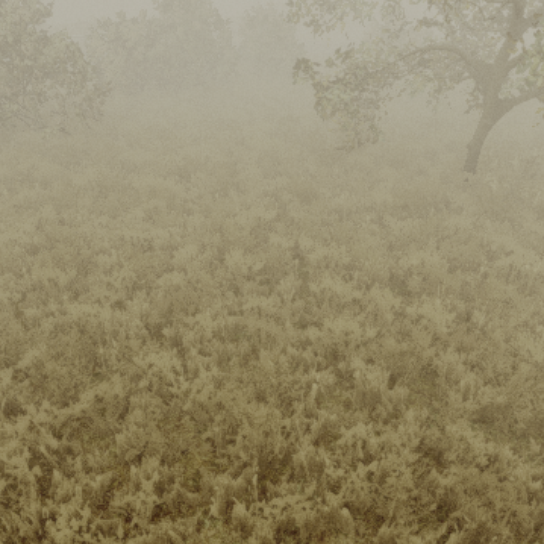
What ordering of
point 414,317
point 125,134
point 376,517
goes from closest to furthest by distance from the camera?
1. point 376,517
2. point 414,317
3. point 125,134

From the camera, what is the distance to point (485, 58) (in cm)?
1251

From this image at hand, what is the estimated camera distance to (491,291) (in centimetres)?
624

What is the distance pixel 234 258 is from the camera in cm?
697

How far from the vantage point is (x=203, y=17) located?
2126 centimetres

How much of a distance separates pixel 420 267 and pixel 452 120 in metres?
11.2

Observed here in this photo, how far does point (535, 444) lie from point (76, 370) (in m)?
4.86

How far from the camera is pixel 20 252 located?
26.0 ft

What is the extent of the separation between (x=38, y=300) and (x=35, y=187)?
5.49m

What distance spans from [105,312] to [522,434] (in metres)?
4.89

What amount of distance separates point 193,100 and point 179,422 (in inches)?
567

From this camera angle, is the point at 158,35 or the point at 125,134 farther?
the point at 158,35

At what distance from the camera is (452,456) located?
413 centimetres

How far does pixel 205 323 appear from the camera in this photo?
5.82m

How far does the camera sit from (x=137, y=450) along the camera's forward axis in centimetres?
442

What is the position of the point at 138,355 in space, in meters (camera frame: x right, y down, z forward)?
(-1.47, 0.95, 5.36)

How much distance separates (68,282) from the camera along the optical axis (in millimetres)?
6946

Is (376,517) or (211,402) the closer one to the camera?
(376,517)

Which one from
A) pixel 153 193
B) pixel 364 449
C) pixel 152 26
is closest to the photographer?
pixel 364 449

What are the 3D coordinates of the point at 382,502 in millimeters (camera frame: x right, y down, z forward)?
(922, 1917, 3791)

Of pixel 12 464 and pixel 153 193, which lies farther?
pixel 153 193

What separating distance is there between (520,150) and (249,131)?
22.7 feet

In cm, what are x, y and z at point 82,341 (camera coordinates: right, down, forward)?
(-218, 83, 562)
